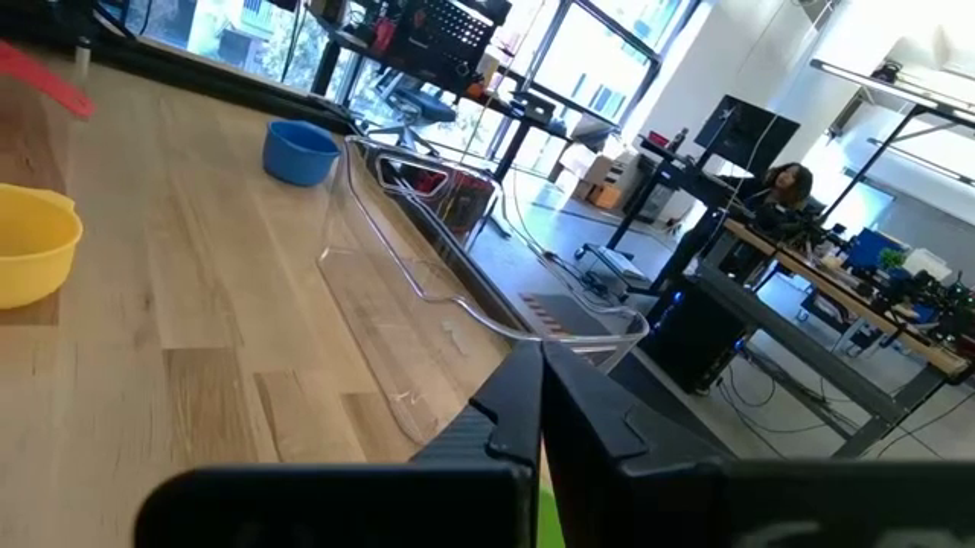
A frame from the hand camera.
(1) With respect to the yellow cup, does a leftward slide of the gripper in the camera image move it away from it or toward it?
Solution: toward it
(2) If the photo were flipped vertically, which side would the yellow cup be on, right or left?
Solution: left
